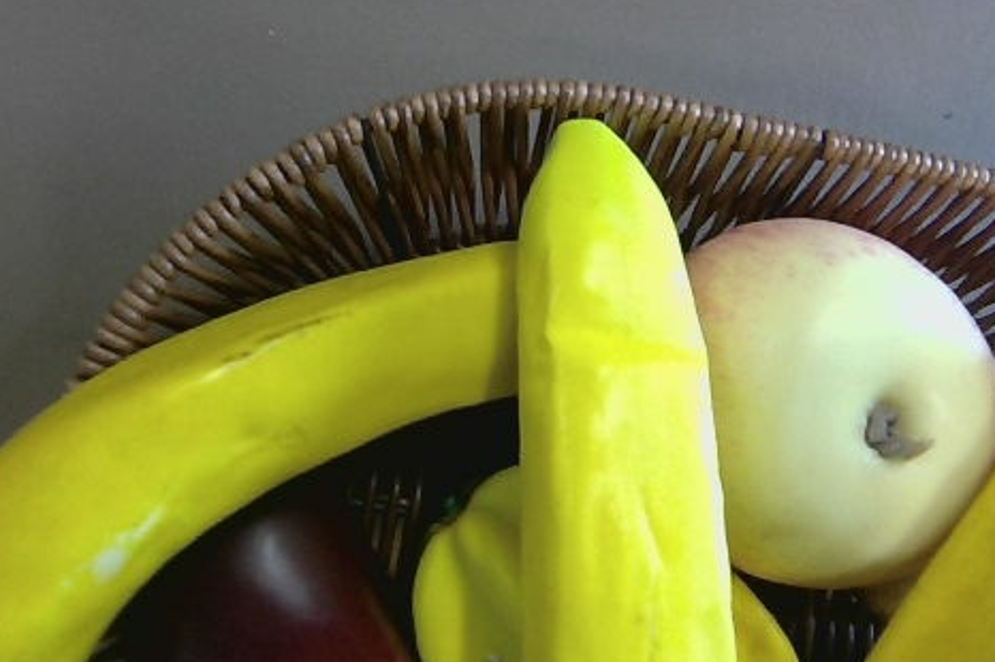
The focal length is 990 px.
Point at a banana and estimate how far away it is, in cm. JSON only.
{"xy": [630, 643], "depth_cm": 15.7}
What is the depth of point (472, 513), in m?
0.214
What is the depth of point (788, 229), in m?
0.221
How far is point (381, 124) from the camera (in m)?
0.220
